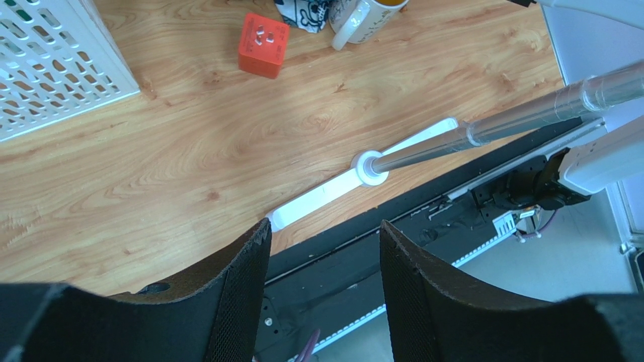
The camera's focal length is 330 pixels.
Question: The surface at [549, 26] — depth?
(A) 34.1 cm (B) 70.7 cm
Answer: (B) 70.7 cm

Question: Calculate the distance from the surface at [323, 75] to the surface at [73, 121].
(A) 19.1 cm (B) 35.4 cm
Answer: (B) 35.4 cm

Question: Compute the depth of the surface at [258, 113] in camera coordinates.
(A) 88.4 cm (B) 49.4 cm (C) 27.5 cm
Answer: (B) 49.4 cm

Question: What is the depth value of the surface at [267, 191]?
(A) 152.7 cm (B) 49.5 cm (C) 104.8 cm (D) 72.0 cm
Answer: (B) 49.5 cm

Question: More than 20 cm between the camera and the surface at [384, 241]?
(A) No (B) Yes
Answer: (A) No

Question: What depth would a depth sensor at the camera report for the surface at [73, 121]?
(A) 41.7 cm (B) 27.8 cm (C) 12.3 cm (D) 18.5 cm
Answer: (A) 41.7 cm

